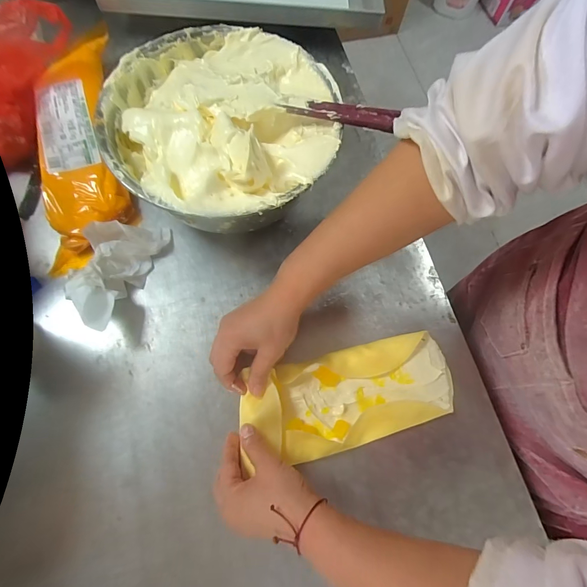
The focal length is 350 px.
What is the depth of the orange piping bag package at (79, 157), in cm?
46.9
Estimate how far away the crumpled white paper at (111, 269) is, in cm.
40.7
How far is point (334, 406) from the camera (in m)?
0.369
